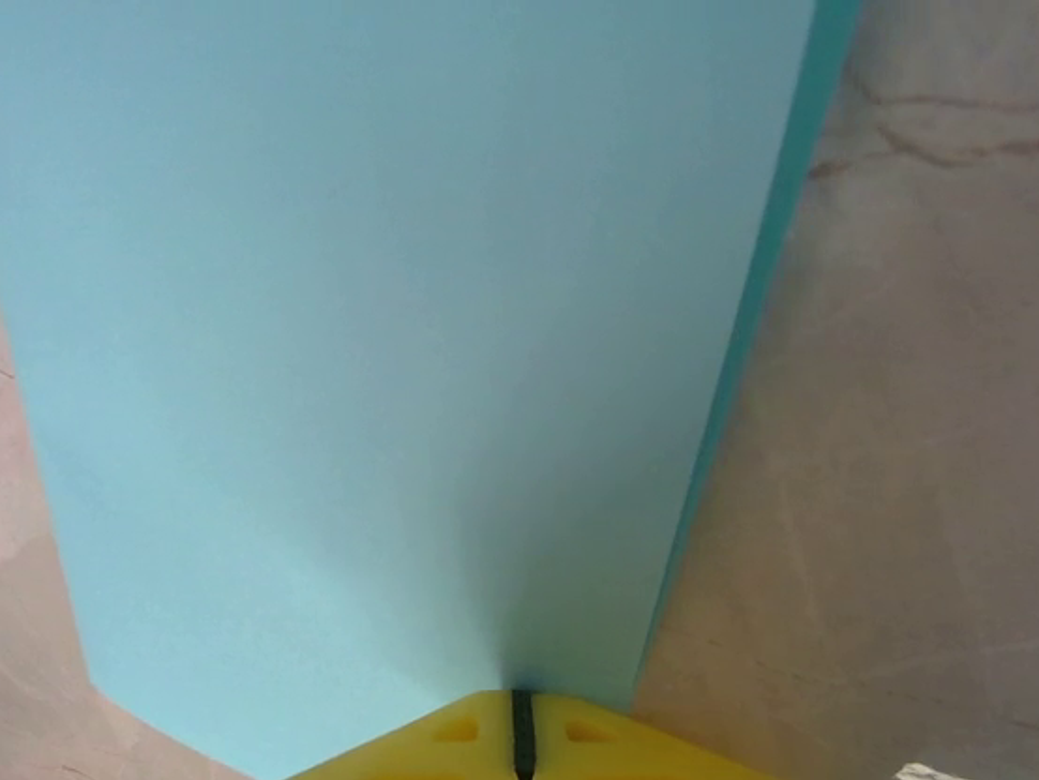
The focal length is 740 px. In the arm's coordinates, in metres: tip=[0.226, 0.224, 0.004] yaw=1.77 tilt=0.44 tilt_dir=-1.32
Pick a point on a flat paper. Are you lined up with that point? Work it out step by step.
Flat paper: at (396, 338)
Going straight down, the gripper lands at: (528, 729)
Gap right in the image ≈ -0.013 m
Gap up in the image ≈ 0.050 m
Image right, in the arm's axes = (cos(yaw), sin(yaw)) = (cos(1.77), sin(1.77)) = (-0.198, 0.980)
Image up, in the arm's axes = (-sin(yaw), cos(yaw)) = (-0.980, -0.198)
Move = gap right * image right + gap up * image up = -0.013 * (-0.198, 0.980) + 0.050 * (-0.980, -0.198) = (-0.046, -0.023) m
Target = tip + move = (0.226, 0.224) + (-0.046, -0.023) = (0.180, 0.201) m
Length of the move = sqrt((-0.046)^2 + (-0.023)^2) = 0.051 m
Lined up (within 0.02 m)? 0.051 >= 0.02, so no
